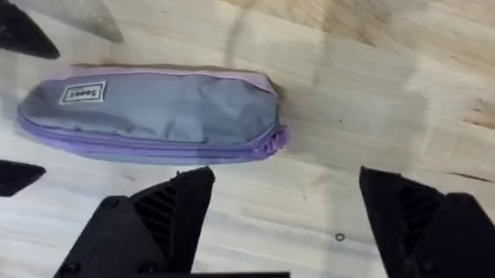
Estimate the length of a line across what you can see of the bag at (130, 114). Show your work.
Actual size ≈ 21.6 cm
Edges: (17, 112), (278, 117)
Size in pixels = √((278 - 17)² + (117 - 112)²) = 261 px
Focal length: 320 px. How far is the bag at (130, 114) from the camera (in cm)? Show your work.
Distance = focal length · actual size / size in pixels = 320 · 21.6 / 261 = 26.5 cm
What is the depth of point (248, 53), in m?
0.313
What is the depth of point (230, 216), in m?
0.392
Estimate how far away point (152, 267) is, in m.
0.112
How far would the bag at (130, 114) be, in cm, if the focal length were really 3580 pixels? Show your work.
Distance = focal length · actual size / size in pixels = 3580 · 21.6 / 261 = 296.3 cm
